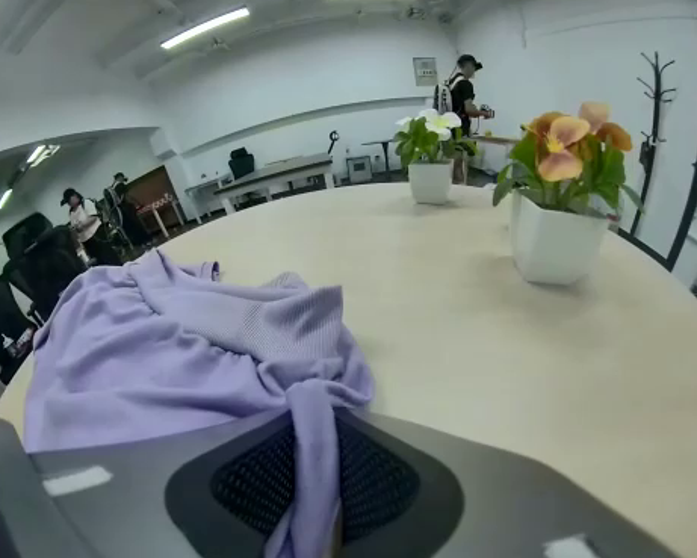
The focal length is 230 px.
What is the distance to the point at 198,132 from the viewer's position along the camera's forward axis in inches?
136.48

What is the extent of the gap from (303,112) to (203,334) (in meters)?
4.691

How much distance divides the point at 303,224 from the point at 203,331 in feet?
0.949

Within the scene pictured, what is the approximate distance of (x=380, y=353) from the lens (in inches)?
5.72

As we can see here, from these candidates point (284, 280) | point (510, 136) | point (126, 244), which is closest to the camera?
point (284, 280)

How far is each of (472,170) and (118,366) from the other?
17.147 ft

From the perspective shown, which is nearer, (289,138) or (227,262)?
(227,262)

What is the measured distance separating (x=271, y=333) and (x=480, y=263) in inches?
7.97

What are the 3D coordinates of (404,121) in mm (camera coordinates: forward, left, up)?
(332, -94, 253)

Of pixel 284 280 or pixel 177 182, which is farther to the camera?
pixel 177 182

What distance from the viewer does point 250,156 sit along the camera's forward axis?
386.8 cm

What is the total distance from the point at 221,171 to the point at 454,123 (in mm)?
4990

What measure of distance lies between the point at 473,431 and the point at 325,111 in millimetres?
4796

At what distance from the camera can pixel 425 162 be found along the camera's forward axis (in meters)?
0.332

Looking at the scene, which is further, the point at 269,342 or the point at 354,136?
the point at 354,136

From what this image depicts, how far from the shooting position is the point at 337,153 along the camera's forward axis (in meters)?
4.134

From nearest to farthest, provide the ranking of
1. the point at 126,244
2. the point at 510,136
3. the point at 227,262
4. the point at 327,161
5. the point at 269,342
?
the point at 269,342 → the point at 227,262 → the point at 327,161 → the point at 510,136 → the point at 126,244

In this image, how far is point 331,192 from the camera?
556 mm

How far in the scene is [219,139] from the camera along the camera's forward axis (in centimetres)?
369.4

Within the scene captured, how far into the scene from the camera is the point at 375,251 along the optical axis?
0.262 meters

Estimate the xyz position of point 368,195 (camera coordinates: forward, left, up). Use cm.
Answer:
(47.5, -4.3, 17.6)

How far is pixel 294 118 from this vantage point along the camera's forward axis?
370.5 centimetres

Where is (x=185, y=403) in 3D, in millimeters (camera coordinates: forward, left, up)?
(93, 86, -65)
